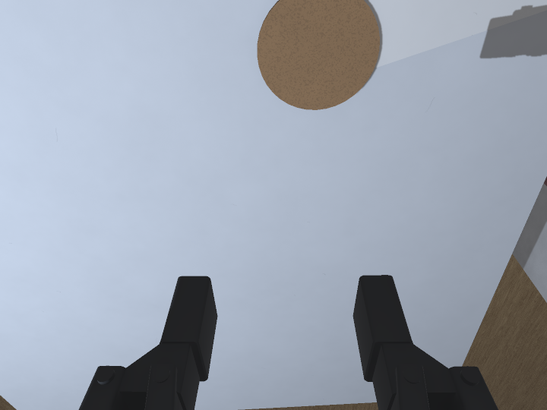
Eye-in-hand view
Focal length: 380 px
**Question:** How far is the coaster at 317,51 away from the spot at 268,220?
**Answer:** 193 mm

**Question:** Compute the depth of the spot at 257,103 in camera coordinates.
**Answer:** 347 mm

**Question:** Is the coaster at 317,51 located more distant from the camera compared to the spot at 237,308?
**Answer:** no

